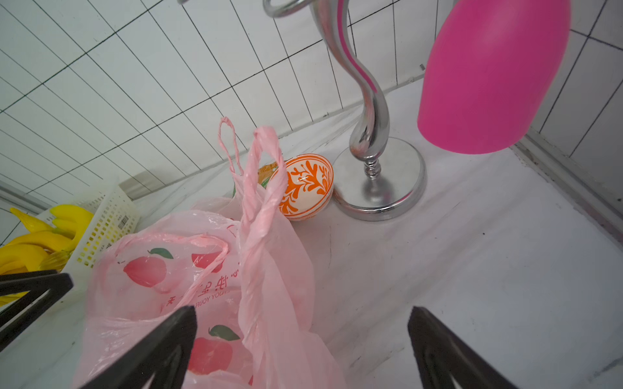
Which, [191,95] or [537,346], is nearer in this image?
[537,346]

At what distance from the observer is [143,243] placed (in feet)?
0.909

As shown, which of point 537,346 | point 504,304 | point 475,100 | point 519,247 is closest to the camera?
point 475,100

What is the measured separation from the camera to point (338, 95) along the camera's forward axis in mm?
506

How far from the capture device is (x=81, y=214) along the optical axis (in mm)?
530

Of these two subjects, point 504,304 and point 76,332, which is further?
point 76,332

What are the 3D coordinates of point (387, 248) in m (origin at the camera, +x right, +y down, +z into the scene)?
(0.111, 0.067, 0.286)

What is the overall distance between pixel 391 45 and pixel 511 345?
0.477 metres

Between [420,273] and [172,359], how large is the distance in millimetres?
257

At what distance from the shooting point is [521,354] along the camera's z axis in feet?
0.622

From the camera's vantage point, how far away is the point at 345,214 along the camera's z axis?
13.37 inches

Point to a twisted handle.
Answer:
(254, 224)

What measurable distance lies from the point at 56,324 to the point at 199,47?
2.047ft

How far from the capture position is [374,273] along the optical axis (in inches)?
10.84

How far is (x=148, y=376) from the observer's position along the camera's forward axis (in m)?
0.067

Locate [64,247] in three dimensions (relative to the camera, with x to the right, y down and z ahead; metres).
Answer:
(-0.527, 0.110, 0.482)

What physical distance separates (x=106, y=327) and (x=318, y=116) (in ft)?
1.652

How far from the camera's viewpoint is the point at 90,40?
1.311 ft
